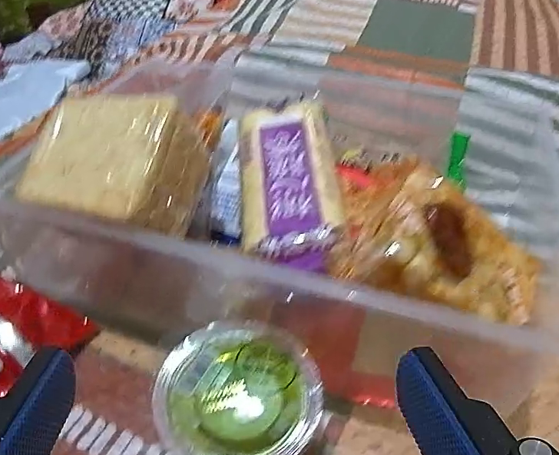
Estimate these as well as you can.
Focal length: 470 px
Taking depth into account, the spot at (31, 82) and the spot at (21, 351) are 78.5 cm apart.
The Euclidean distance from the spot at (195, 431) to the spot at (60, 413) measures 6.3 cm.
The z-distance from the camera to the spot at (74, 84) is 80.8 cm.
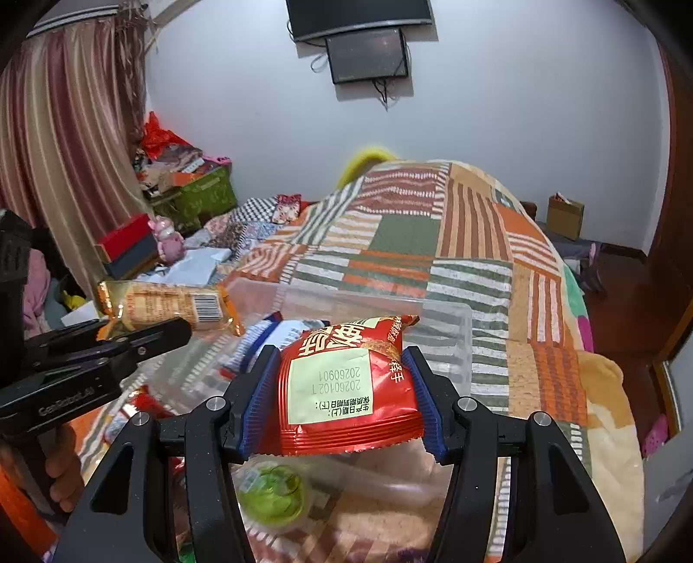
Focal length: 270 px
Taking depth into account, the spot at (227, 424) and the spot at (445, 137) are 151.3 cm apart.
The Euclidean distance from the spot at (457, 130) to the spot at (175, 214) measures 169.7 cm.
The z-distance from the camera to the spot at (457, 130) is 113.0 cm.
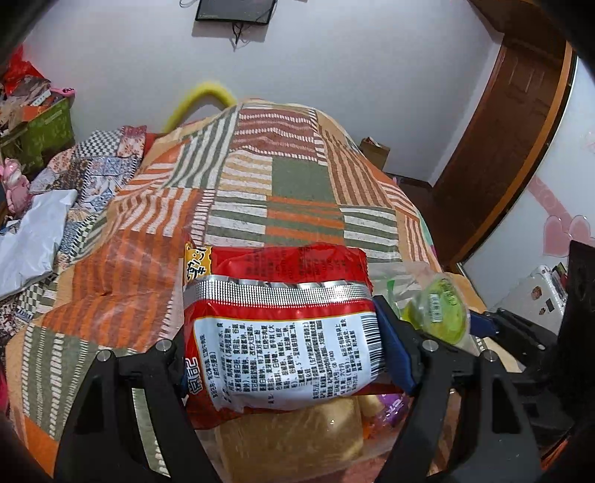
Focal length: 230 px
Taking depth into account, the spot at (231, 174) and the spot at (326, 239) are 18.3 cm apart.
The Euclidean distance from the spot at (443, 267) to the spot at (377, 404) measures 148.3 cm.
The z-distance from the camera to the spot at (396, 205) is 42.6 cm.
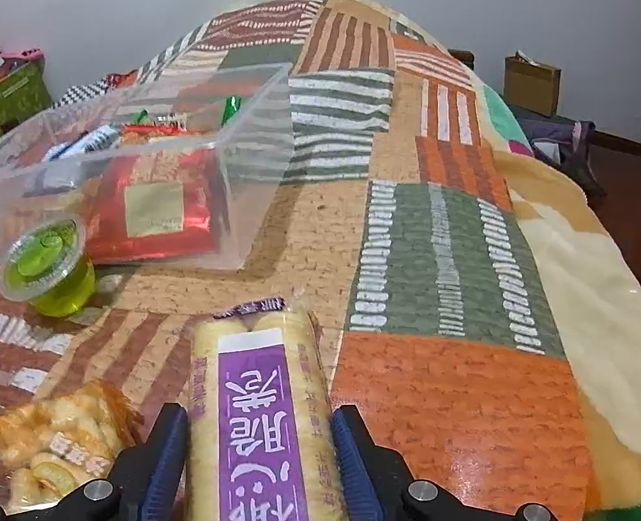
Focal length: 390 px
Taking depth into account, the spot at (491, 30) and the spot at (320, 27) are 120.3 cm apart.
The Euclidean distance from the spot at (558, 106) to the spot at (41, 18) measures 224.5 cm.
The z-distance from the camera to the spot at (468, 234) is 20.9 cm.
